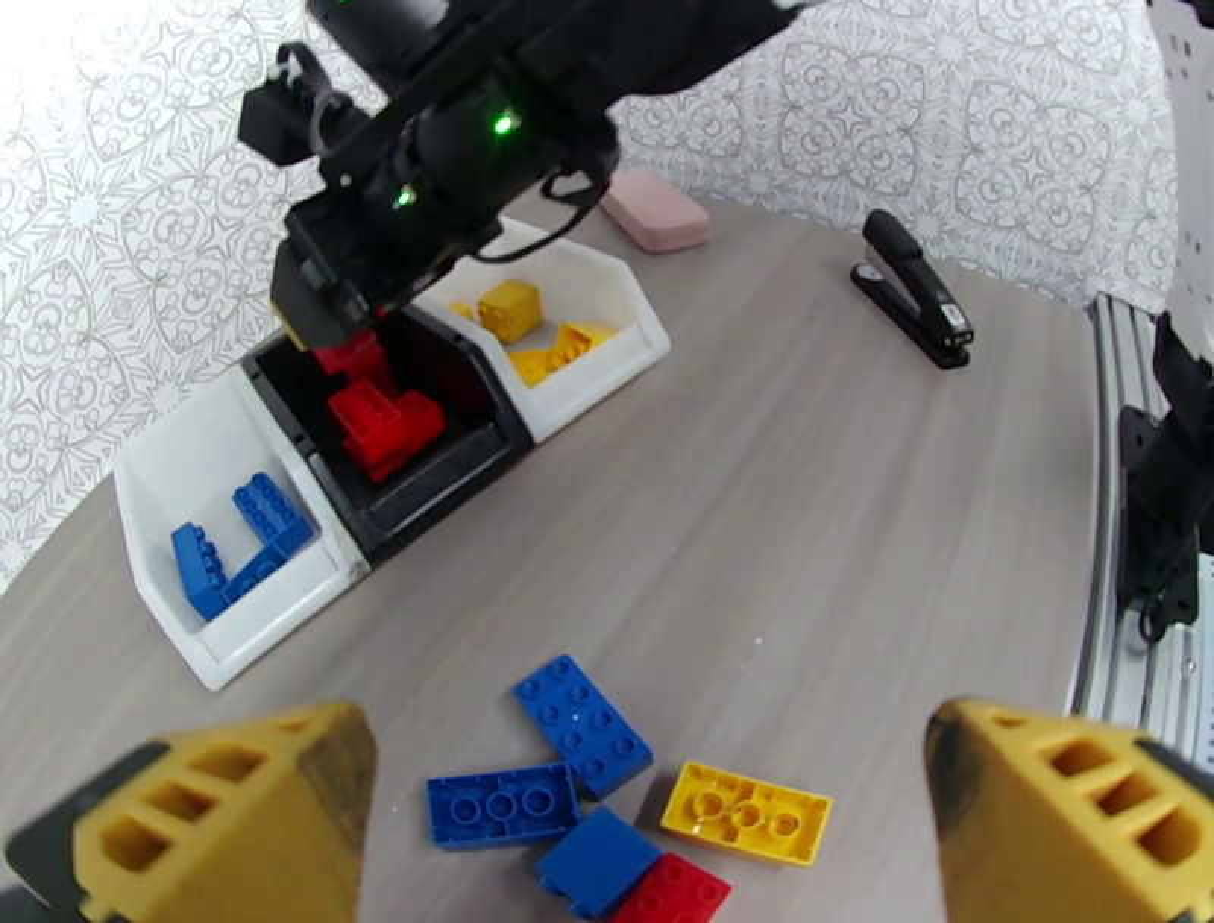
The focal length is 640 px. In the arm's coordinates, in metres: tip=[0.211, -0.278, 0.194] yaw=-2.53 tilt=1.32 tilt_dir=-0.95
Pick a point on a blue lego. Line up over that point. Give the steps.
Blue lego: at (578, 723)
Where the gripper would land: (664, 880)
Gap right in the picture ≈ -0.036 m
Gap up in the picture ≈ 0.073 m
Picture right, in the arm's axes = (cos(yaw), sin(yaw)) = (cos(-2.53), sin(-2.53)) = (-0.819, -0.574)
Picture up, in the arm's axes = (-sin(yaw), cos(yaw)) = (0.574, -0.819)
Move = gap right × picture right + gap up × picture up = -0.036 × (-0.819, -0.574) + 0.073 × (0.574, -0.819) = (0.071, -0.039) m
New position = tip + move = (0.211, -0.278) + (0.071, -0.039) = (0.282, -0.317) m
Length of the move = √(0.071² + (-0.039)²) = 0.081 m
Lined up already (within 0.02 m)? 0.081 ≥ 0.02, so no
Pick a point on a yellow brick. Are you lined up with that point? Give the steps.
Yellow brick: at (718, 809)
Where the gripper would land: (664, 880)
Gap right in the picture ≈ 0.022 m
Gap up in the picture ≈ 0.032 m
Picture right, in the arm's axes = (cos(yaw), sin(yaw)) = (cos(-2.53), sin(-2.53)) = (-0.819, -0.574)
Picture up, in the arm's axes = (-sin(yaw), cos(yaw)) = (0.574, -0.819)
Move = gap right × picture right + gap up × picture up = 0.022 × (-0.819, -0.574) + 0.032 × (0.574, -0.819) = (0.000, -0.039) m
New position = tip + move = (0.211, -0.278) + (0.000, -0.039) = (0.211, -0.317) m
Length of the move = √(0.000² + (-0.039)²) = 0.039 m
Lined up (within 0.02 m)? 0.039 ≥ 0.02, so no
